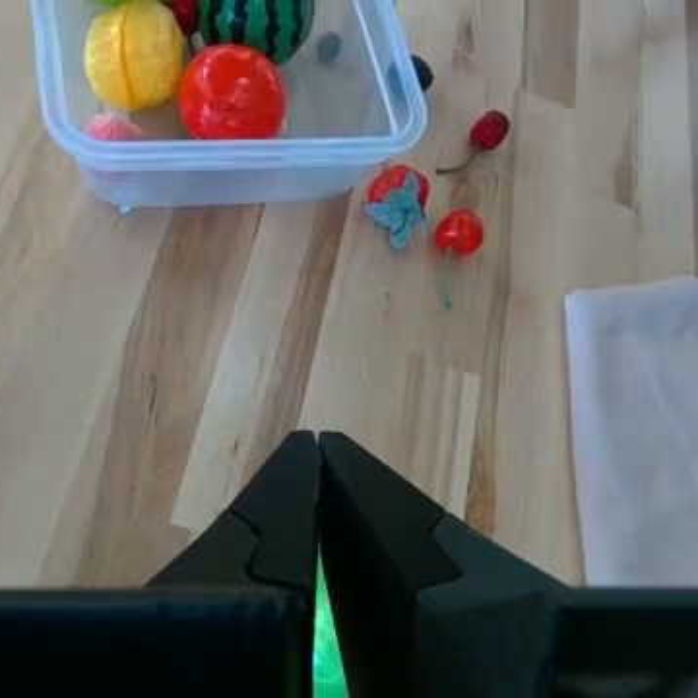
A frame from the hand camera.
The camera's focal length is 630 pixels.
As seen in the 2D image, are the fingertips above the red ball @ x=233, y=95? No
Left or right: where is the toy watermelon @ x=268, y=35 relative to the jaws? Left
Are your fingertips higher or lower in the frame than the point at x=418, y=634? Higher
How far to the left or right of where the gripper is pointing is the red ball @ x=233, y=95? 1.1 in to the left
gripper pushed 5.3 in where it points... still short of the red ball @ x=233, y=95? Yes
